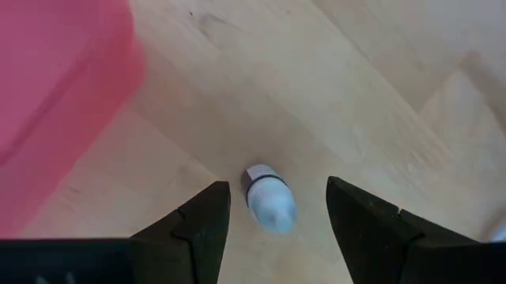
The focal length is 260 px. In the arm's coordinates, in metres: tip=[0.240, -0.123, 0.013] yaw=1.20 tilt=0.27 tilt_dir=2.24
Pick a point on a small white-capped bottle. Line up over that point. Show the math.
Small white-capped bottle: at (269, 199)
Going straight down, the gripper lands at: (278, 185)
Offset right in the image ≈ -0.005 m
Offset up in the image ≈ -0.005 m
Image right, in the arm's axes = (cos(yaw), sin(yaw)) = (cos(1.20), sin(1.20)) = (0.362, 0.932)
Image up, in the arm's axes = (-sin(yaw), cos(yaw)) = (-0.932, 0.362)
Move = offset right * image right + offset up * image up = -0.005 * (0.362, 0.932) + (-0.005) * (-0.932, 0.362) = (0.003, -0.006) m
Goal = tip + move = (0.240, -0.123) + (0.003, -0.006) = (0.243, -0.129) m
Length of the move = sqrt(0.003^2 + (-0.006)^2) = 0.007 m
Already lined up (within 0.02 m)? 0.007 < 0.02, so yes
